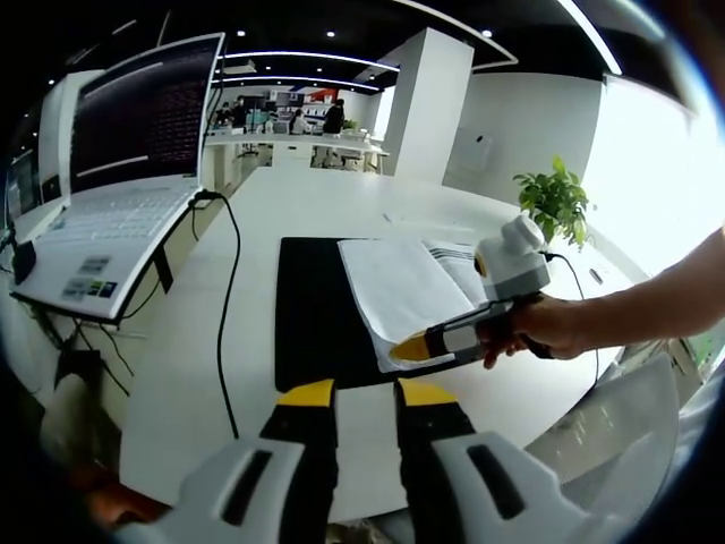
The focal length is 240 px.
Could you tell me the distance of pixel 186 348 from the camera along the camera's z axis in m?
0.216

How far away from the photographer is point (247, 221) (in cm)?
49.3

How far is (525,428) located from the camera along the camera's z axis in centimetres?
19.3

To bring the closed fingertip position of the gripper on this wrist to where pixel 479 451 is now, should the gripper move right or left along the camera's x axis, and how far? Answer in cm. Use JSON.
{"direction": "right", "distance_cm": 2.9}

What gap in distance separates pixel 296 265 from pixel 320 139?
103.74 inches

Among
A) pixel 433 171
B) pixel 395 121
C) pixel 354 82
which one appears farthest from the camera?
pixel 354 82

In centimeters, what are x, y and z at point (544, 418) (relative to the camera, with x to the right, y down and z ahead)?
(23.6, 19.3, 20.2)

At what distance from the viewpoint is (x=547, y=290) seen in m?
0.482

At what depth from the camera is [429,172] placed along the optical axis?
2950 millimetres

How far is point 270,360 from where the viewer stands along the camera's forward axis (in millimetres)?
237

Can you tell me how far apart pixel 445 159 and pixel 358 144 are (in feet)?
3.991

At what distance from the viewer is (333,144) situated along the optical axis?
2.229 metres

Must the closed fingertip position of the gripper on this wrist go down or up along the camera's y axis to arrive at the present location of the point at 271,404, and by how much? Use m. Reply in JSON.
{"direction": "down", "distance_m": 0.071}

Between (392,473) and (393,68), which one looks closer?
(392,473)

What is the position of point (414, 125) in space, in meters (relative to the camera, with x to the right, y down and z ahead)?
(0.594, -1.797, 2.477)

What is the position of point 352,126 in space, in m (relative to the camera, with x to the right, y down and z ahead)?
(-0.283, -3.314, 4.693)

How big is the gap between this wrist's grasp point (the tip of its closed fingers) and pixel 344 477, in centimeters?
12.5

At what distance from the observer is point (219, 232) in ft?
1.427

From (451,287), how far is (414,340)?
19.2cm

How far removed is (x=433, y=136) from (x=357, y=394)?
316.8cm

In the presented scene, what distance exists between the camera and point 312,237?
1.564ft

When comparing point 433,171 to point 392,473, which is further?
point 433,171

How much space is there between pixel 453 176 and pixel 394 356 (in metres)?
3.885

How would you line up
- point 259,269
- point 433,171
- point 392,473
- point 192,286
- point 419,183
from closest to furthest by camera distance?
point 392,473 < point 192,286 < point 259,269 < point 419,183 < point 433,171

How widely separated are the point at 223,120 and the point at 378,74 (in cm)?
431.2

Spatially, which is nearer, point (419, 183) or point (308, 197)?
point (308, 197)

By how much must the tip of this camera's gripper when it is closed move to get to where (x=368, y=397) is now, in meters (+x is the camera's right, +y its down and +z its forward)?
(0.000, 0.070, 0.108)
